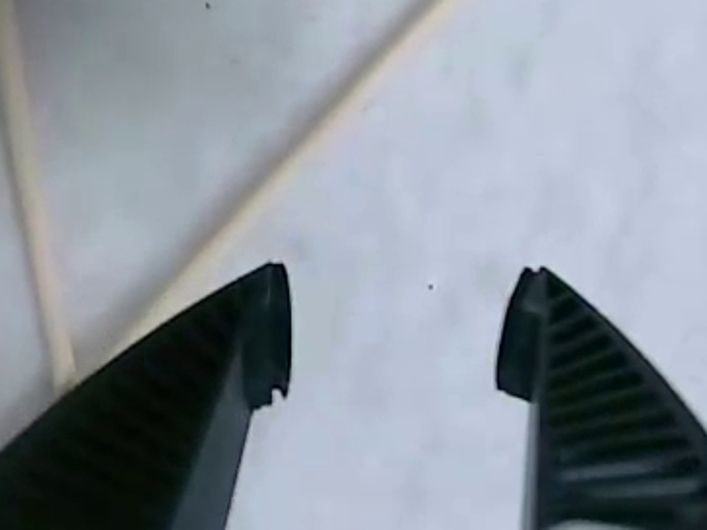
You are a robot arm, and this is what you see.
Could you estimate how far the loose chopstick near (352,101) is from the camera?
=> 7.5 in
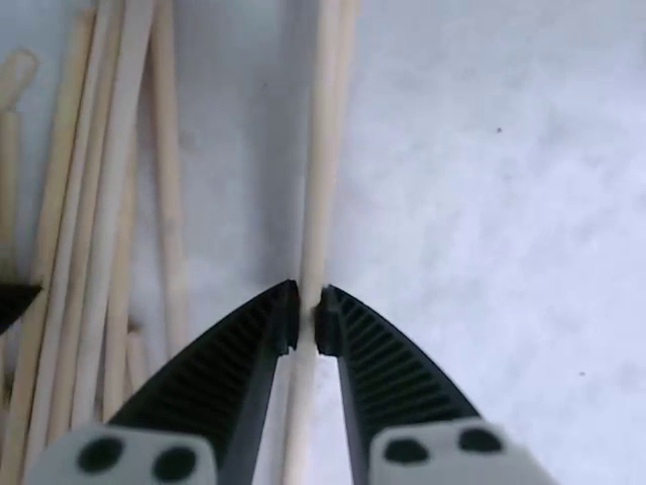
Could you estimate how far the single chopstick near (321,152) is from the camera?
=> 4.6 in
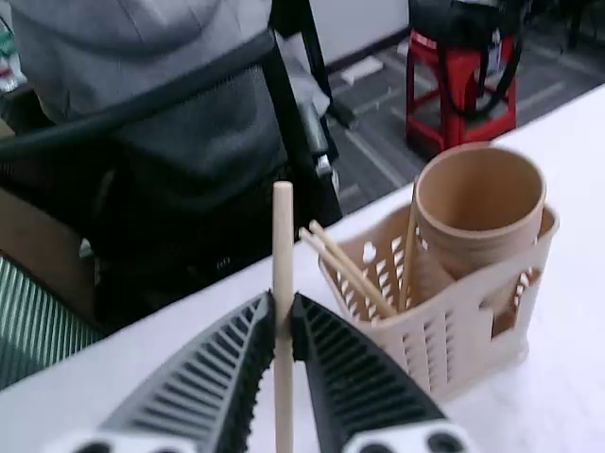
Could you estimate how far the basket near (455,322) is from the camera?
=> 10.7 in
